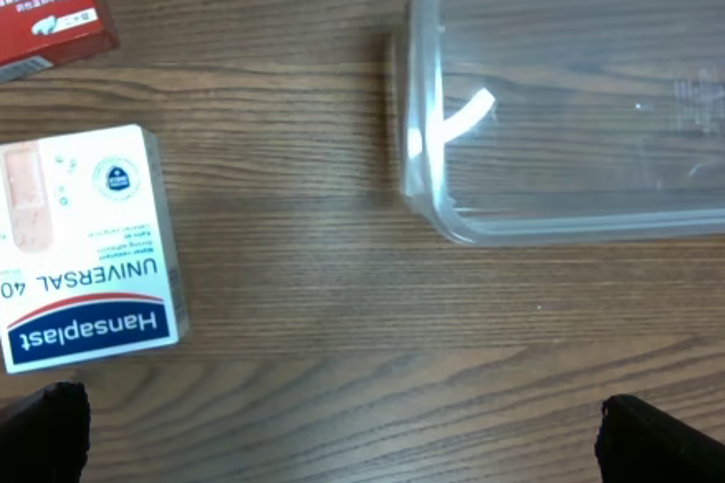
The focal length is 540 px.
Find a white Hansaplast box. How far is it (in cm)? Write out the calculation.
Pixel: (68, 189)
Edges: (60, 136), (97, 356)
Span in the image = sqrt((97 - 60)^2 + (356 - 136)^2) = 223 px
Physical span ≈ 10.6 cm
Depth = focal length * physical span / span in the image = 540 * 10.6 / 223 = 25.7 cm
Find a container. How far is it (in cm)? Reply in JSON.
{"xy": [616, 76], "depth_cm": 31.5}
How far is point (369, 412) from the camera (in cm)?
30.5
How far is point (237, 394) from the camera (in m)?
0.296
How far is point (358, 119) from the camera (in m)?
0.300
